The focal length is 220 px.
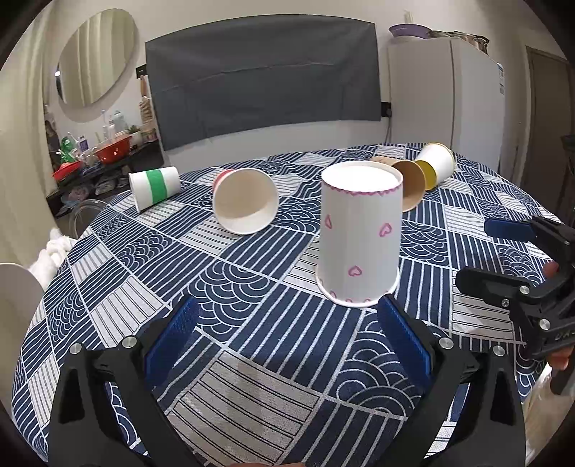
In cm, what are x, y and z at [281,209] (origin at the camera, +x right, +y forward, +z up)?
(-0.6, 28.8, 3.3)

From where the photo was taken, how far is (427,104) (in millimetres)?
721

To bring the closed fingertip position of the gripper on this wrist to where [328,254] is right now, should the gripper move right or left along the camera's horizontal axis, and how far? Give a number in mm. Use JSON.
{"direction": "right", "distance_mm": 29}

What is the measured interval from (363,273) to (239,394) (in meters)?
0.11

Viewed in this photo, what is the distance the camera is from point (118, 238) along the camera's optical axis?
0.27 meters

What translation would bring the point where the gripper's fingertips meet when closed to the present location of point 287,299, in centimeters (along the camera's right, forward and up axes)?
(0.1, 3.8, -1.6)

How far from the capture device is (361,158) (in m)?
0.46

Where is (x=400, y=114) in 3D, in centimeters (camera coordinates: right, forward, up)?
(60.2, 93.9, 63.5)

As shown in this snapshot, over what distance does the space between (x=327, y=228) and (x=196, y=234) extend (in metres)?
0.18

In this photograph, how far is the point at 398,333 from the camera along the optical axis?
8.4cm

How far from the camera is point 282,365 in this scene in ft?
0.41

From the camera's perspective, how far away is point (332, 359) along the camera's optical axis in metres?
0.12

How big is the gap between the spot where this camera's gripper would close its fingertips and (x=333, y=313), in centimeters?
4.8

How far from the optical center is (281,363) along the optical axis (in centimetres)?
12.5

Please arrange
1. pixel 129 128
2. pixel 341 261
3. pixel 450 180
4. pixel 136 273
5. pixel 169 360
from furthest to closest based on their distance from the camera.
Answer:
pixel 129 128, pixel 450 180, pixel 136 273, pixel 341 261, pixel 169 360

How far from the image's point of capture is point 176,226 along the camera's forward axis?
0.914ft

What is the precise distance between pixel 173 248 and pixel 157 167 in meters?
0.85

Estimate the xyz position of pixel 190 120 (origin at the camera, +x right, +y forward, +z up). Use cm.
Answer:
(-44.4, 85.8, 52.9)

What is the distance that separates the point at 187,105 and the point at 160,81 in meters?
0.20

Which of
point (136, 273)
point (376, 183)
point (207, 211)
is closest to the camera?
point (376, 183)

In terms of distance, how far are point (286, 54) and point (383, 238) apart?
1.04m

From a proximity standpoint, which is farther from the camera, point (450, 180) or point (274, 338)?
point (450, 180)

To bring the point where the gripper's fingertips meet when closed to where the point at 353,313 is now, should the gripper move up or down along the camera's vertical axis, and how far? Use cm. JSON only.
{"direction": "down", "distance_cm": 2.4}

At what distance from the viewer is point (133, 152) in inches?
26.84

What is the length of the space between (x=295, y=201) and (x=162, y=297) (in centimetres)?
20.6

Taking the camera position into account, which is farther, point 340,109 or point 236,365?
point 340,109
